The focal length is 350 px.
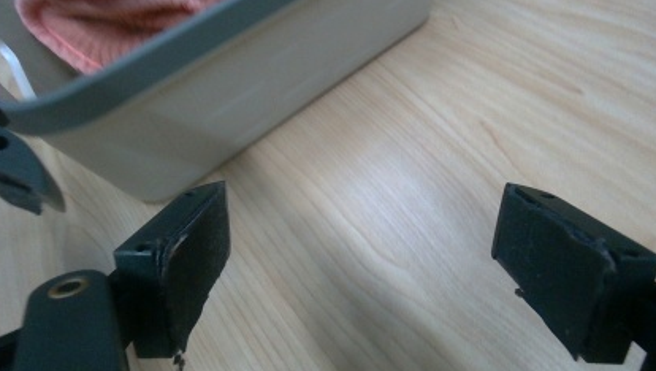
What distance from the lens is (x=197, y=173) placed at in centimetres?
19.6

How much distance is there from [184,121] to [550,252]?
15.6 cm

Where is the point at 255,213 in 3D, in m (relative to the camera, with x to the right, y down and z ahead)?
(-0.040, 0.015, 0.189)

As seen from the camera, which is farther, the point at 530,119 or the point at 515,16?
the point at 515,16

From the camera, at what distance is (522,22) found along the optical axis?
9.44 inches

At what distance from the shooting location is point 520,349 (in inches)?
5.50

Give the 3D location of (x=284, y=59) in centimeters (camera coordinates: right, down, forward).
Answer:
(-2.3, -6.6, 18.2)

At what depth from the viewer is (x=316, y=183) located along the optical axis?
19.4cm

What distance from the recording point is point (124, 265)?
61 mm

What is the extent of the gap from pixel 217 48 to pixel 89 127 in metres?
0.061

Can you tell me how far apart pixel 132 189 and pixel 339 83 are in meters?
0.142

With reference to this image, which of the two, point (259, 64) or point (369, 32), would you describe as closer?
point (259, 64)

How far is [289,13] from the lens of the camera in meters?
0.163

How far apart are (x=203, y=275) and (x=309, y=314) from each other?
0.301 ft

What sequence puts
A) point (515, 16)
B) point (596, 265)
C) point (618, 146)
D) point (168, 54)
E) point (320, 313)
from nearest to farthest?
1. point (596, 265)
2. point (168, 54)
3. point (320, 313)
4. point (618, 146)
5. point (515, 16)

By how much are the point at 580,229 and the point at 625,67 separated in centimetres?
20.8

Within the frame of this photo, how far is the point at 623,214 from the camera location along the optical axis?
16.2cm

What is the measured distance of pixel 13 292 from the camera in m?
0.184

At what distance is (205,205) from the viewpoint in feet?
0.260

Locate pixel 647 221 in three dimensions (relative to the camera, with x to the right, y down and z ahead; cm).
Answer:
(14.8, 1.7, 15.9)

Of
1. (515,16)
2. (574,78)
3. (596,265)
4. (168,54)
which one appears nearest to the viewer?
(596,265)

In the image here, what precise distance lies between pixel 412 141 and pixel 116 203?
0.180 m

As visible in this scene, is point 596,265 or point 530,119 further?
point 530,119
